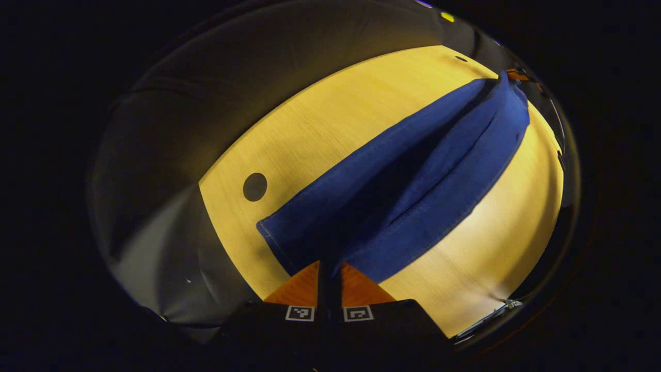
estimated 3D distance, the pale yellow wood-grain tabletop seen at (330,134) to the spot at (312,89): 0.161m.
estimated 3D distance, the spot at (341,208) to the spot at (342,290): 0.160m.
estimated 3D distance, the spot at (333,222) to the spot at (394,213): 0.090m.
